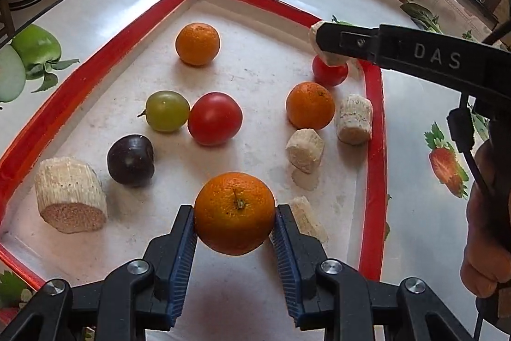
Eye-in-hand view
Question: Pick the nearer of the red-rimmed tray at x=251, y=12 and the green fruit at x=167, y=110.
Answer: The green fruit

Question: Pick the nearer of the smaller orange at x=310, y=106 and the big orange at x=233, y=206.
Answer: The big orange

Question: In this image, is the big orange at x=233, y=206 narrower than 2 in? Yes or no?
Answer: Yes

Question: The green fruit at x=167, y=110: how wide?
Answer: Around 0.026 m

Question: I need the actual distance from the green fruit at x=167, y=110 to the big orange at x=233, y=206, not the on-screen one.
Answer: Around 0.083 m

